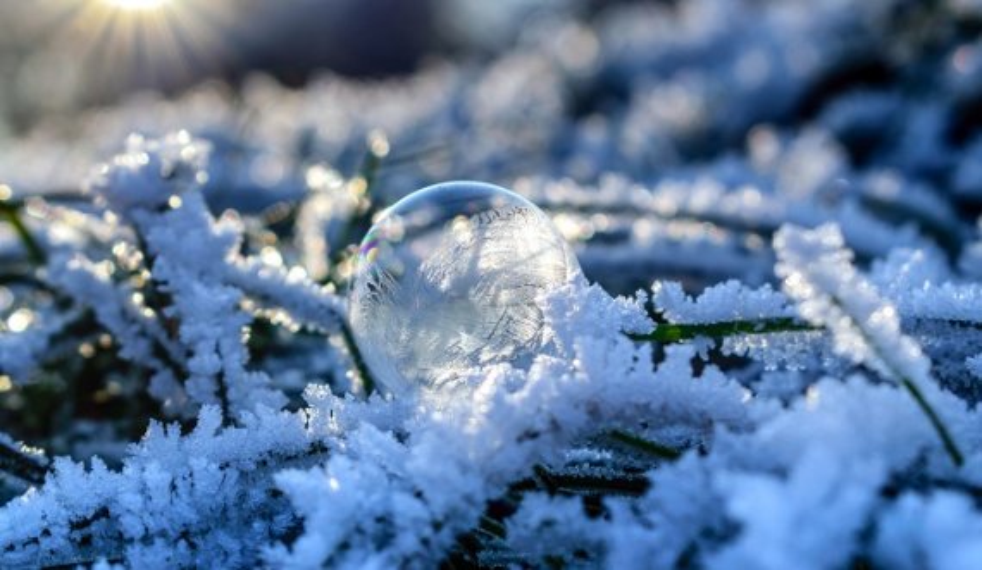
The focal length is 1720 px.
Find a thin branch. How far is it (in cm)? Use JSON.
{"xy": [719, 329], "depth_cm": 26.0}
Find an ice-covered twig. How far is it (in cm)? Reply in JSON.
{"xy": [855, 314], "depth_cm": 22.1}
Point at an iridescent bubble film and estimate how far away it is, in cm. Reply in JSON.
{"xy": [453, 283], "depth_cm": 28.1}
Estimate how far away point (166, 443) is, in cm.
25.3
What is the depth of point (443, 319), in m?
0.28
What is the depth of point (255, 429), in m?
0.25
